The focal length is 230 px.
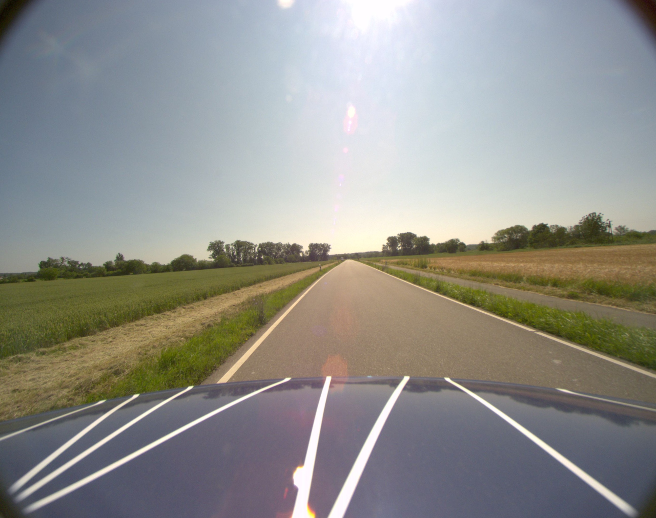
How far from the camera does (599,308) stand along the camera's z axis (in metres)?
7.17

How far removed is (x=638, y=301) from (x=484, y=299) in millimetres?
4402

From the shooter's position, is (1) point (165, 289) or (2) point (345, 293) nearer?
(2) point (345, 293)

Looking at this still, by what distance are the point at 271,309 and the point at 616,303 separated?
1107 cm

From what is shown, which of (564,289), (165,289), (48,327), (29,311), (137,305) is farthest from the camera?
(165,289)

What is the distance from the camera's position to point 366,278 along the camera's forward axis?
17.7 metres

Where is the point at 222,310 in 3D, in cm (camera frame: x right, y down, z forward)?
(-504, 231, 1089)

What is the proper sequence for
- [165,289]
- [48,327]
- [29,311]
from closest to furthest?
[48,327] → [29,311] → [165,289]

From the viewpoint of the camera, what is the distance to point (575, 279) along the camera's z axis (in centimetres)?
960

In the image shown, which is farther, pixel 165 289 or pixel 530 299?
pixel 165 289

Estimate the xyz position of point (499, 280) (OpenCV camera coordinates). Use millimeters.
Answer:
(9647, 1075, 13069)

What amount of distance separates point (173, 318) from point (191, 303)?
3.52 m

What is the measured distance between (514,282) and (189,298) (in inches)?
717

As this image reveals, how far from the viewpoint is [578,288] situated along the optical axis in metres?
8.87

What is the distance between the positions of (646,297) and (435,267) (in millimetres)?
16290

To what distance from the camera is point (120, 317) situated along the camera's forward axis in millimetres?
9659

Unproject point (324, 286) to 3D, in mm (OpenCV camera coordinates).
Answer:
(-306, 1462, 13603)

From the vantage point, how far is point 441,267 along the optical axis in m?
21.5

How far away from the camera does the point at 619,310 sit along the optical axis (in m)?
6.72

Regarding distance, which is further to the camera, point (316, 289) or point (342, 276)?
point (342, 276)

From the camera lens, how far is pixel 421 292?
10606mm

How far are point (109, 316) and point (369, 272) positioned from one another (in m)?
19.7

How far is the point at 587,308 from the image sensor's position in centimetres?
728
